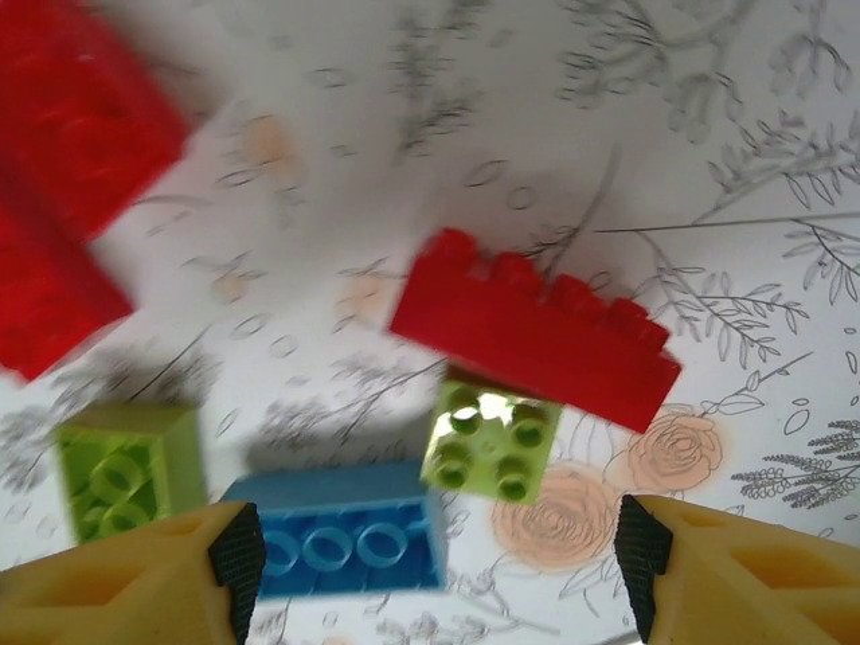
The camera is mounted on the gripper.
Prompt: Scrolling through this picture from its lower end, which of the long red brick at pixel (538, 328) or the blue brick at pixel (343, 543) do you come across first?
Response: The blue brick

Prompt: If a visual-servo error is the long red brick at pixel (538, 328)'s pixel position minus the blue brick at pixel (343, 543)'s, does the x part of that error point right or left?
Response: Right

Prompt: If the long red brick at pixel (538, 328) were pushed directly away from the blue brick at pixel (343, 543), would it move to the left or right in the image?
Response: Right

